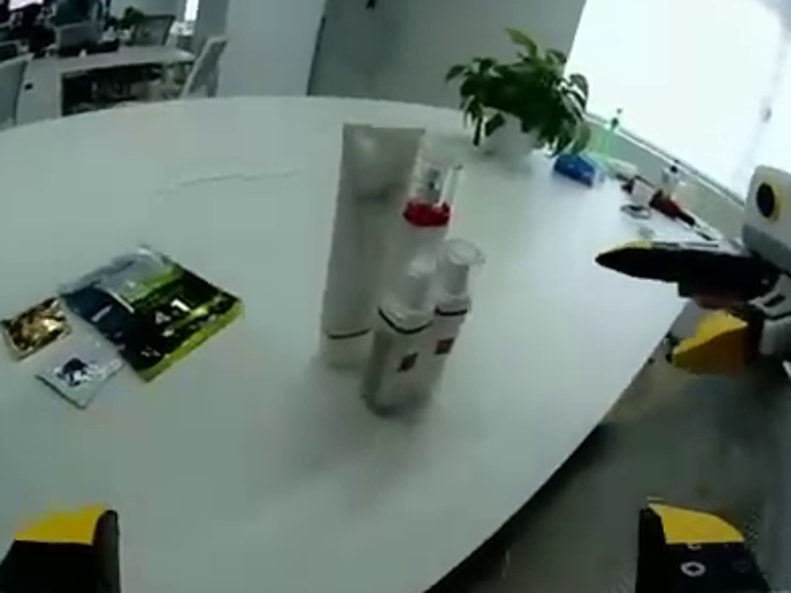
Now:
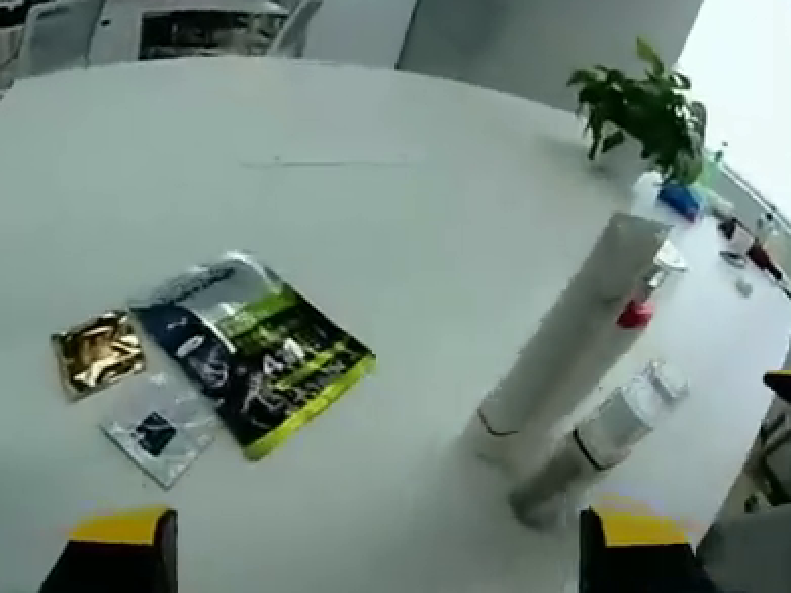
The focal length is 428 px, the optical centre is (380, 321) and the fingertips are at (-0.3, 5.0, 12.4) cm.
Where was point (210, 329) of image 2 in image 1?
[117, 300]
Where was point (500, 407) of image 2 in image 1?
[330, 314]
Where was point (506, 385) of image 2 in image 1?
[329, 295]
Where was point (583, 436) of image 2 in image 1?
[384, 309]
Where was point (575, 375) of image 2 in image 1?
[384, 275]
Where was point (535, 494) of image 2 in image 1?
[373, 380]
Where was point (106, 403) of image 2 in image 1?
[41, 359]
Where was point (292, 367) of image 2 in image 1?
[177, 317]
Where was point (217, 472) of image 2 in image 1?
[122, 392]
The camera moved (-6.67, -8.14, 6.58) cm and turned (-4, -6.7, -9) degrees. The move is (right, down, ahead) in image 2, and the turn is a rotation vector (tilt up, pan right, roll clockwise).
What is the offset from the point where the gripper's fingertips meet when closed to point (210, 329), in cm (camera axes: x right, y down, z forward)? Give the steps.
Same point in image 1: (117, 300)
Lens distortion: too large to triangulate
Depth ~ 28.5 cm
Right of the camera ~ -12.0 cm
Down from the camera ~ 0.6 cm
Offset = (right, down, depth) - fingertips = (-12.0, 0.6, 28.5) - (-0.3, 5.0, 12.4) = (-11.7, -4.4, 16.1) cm
Between the fingers? no
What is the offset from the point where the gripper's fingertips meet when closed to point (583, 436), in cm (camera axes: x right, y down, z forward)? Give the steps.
Same point in image 1: (384, 309)
Lens distortion: too large to triangulate
Depth ~ 19.5 cm
Right of the camera ~ 10.4 cm
Down from the camera ~ 5.9 cm
Offset = (right, down, depth) - fingertips = (10.4, 5.9, 19.5) - (-0.3, 5.0, 12.4) = (10.7, 0.9, 7.1) cm
Between the fingers? no
